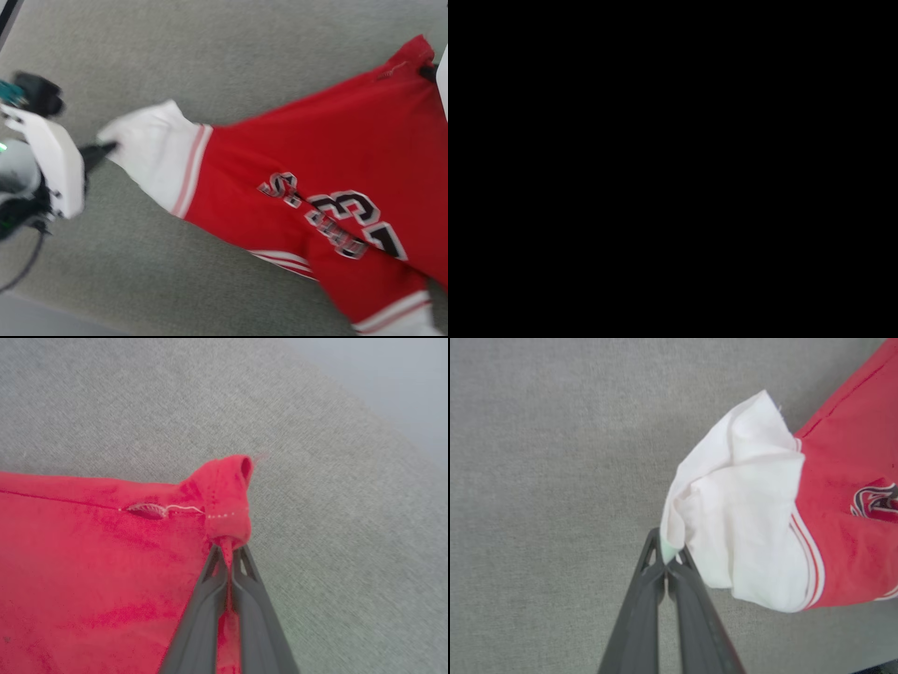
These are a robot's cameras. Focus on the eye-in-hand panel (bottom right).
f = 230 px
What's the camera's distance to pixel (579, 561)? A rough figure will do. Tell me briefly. Seen from the camera, pixel (579, 561) lies at a depth of 180 millimetres.
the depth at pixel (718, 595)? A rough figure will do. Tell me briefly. Along the camera's viewing axis, pixel (718, 595) is 203 millimetres out.
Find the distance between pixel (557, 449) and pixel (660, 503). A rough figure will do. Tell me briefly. The straight-line distance between pixel (557, 449) and pixel (660, 503) is 96 millimetres.
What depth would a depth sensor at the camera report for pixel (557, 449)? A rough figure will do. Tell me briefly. From the lens, pixel (557, 449) is about 184 millimetres away.
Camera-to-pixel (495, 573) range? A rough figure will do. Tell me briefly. The estimated depth of pixel (495, 573) from the camera is 168 millimetres.
